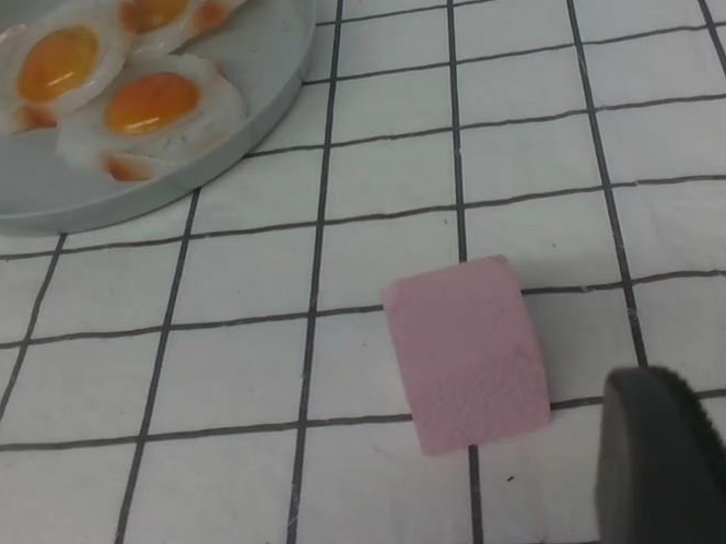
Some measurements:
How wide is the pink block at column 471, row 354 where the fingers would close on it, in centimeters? 3.6 cm.
